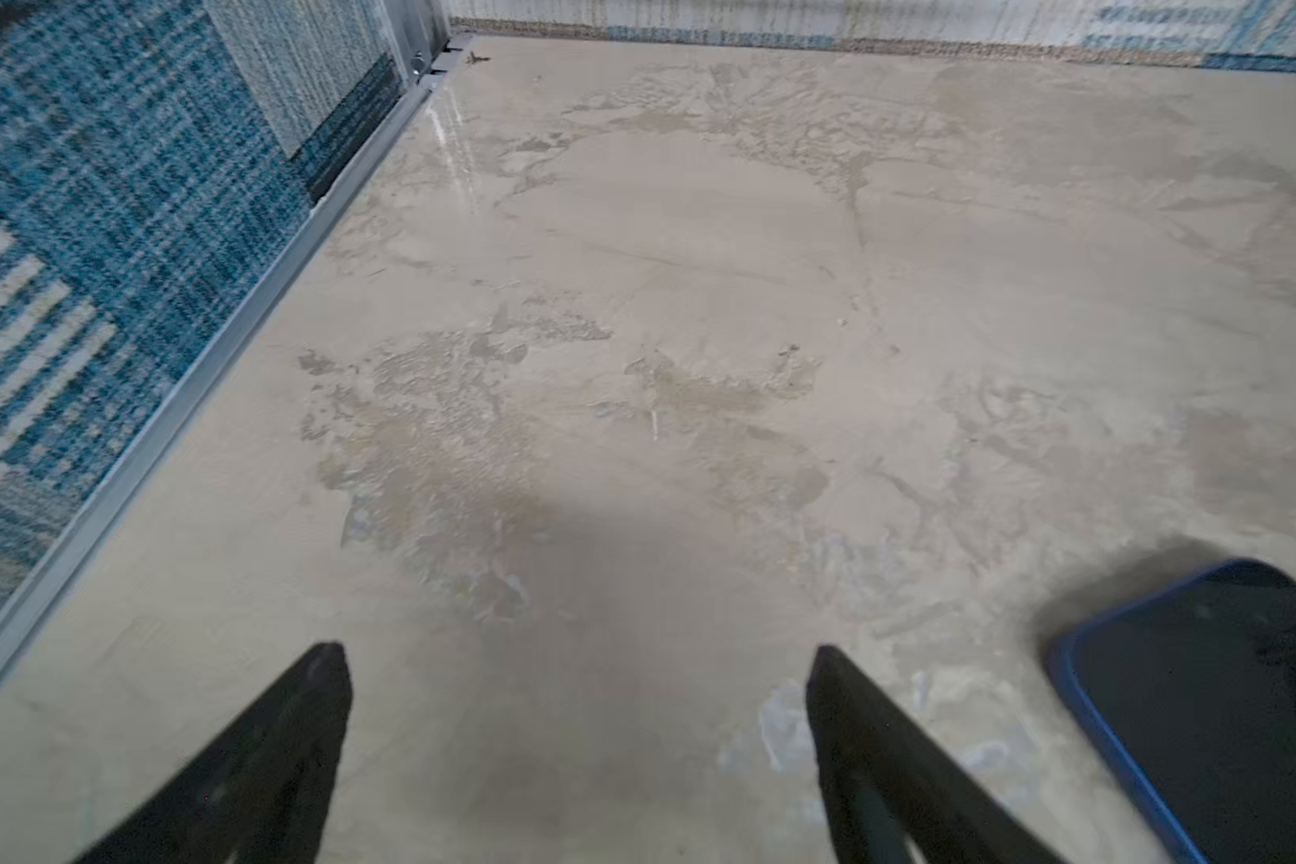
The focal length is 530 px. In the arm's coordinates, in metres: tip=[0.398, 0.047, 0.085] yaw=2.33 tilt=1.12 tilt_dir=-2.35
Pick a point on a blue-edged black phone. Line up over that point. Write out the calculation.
Blue-edged black phone: at (1215, 683)
Going straight down, the gripper lands at: (600, 722)
Error right in the picture ~ 0.158 m
Error up in the picture ~ 0.006 m
Picture right, in the arm's axes = (cos(yaw), sin(yaw)) = (cos(2.33), sin(2.33)) = (-0.688, 0.725)
Picture up, in the arm's axes = (-sin(yaw), cos(yaw)) = (-0.725, -0.688)
Move = error right * picture right + error up * picture up = 0.158 * (-0.688, 0.725) + 0.006 * (-0.725, -0.688) = (-0.113, 0.110) m
New position = tip + move = (0.398, 0.047) + (-0.113, 0.110) = (0.285, 0.157) m
Distance to move = sqrt((-0.113)**2 + 0.110**2) = 0.158 m
Lined up before moving (within 0.02 m)? 0.158 >= 0.02, so no
